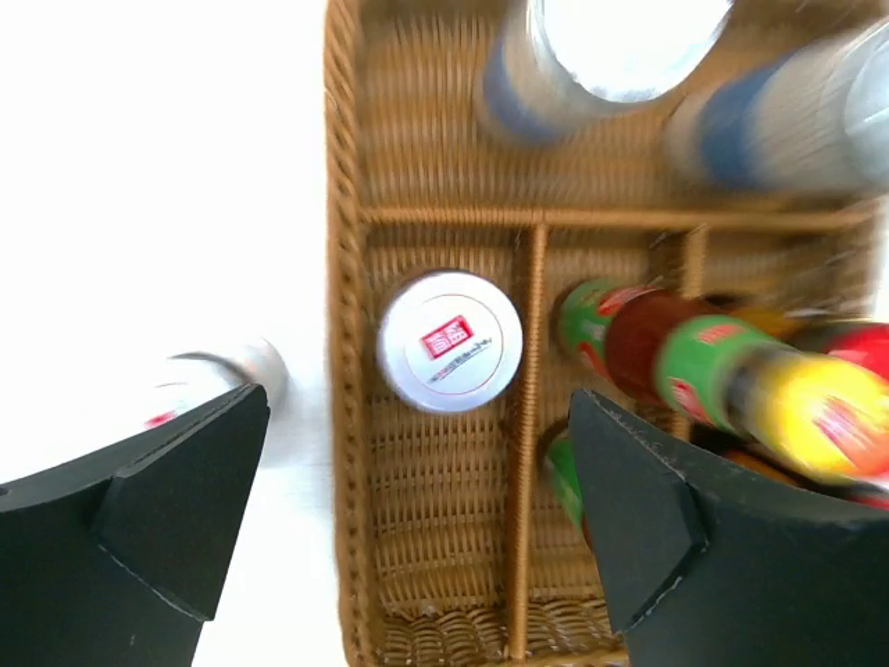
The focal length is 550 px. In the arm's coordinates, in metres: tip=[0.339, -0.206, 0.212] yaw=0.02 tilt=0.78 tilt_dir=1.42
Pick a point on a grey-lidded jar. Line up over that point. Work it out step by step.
Grey-lidded jar: pixel (572, 63)
Where the gripper would land: (390, 353)
Error right in the image ~ 0.054 m
Error up in the image ~ 0.100 m
Image right, in the arm's axes = (cos(yaw), sin(yaw)) = (cos(0.02), sin(0.02)) = (1.000, 0.020)
Image up, in the arm's axes = (-sin(yaw), cos(yaw)) = (-0.020, 1.000)
Move = error right * image right + error up * image up = 0.054 * (1.000, 0.020) + 0.100 * (-0.020, 1.000) = (0.052, 0.101) m
New position = tip + move = (0.339, -0.206) + (0.052, 0.101) = (0.391, -0.105) m
Distance to move = sqrt(0.052**2 + 0.101**2) = 0.114 m
Already lined up (within 0.02 m)? 0.114 >= 0.02, so no
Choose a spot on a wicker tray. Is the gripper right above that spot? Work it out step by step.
Wicker tray: pixel (467, 570)
Where the gripper would land: (390, 353)
Error right in the image ~ 0.057 m
Error up in the image ~ -0.164 m
Image right, in the arm's axes = (cos(yaw), sin(yaw)) = (cos(0.02), sin(0.02)) = (1.000, 0.020)
Image up, in the arm's axes = (-sin(yaw), cos(yaw)) = (-0.020, 1.000)
Move = error right * image right + error up * image up = 0.057 * (1.000, 0.020) + (-0.164) * (-0.020, 1.000) = (0.060, -0.163) m
New position = tip + move = (0.339, -0.206) + (0.060, -0.163) = (0.399, -0.369) m
Distance to move = sqrt(0.060**2 + (-0.163)**2) = 0.174 m
Lined up (within 0.02 m)? 0.174 >= 0.02, so no
